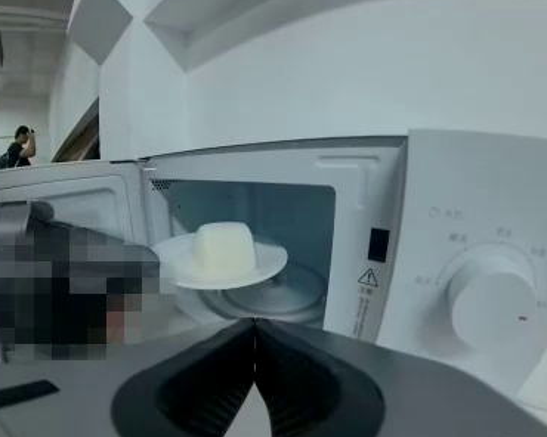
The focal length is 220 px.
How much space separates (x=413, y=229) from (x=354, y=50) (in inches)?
15.90

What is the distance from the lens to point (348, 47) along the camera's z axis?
34.3cm

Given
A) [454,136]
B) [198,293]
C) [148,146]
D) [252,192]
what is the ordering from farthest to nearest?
[148,146] > [252,192] > [198,293] > [454,136]

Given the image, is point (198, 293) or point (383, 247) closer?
point (383, 247)

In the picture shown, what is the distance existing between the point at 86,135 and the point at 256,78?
192.4 centimetres

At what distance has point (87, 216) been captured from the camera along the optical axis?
0.814ft

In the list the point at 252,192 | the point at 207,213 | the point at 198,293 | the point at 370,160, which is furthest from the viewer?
the point at 252,192

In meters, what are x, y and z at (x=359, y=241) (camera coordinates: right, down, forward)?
(0.057, 0.015, 0.143)

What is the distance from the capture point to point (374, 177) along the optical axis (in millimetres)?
127

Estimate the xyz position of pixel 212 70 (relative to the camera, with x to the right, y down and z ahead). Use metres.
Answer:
(-0.171, -0.420, 0.542)

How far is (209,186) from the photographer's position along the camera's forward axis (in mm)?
408

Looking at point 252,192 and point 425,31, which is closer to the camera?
point 425,31

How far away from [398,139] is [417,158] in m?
0.031

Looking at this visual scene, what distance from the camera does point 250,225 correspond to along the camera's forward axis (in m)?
0.520

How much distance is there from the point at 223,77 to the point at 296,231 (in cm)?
44.6

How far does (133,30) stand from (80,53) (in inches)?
56.20

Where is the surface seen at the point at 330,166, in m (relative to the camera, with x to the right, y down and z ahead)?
(0.037, -0.034, 0.141)

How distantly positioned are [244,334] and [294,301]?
0.717 ft

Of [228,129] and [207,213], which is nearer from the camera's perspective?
[207,213]

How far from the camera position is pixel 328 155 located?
0.459ft

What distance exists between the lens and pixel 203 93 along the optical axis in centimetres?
58.0

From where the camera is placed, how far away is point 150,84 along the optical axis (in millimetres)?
534

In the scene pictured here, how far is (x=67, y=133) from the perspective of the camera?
5.117 feet
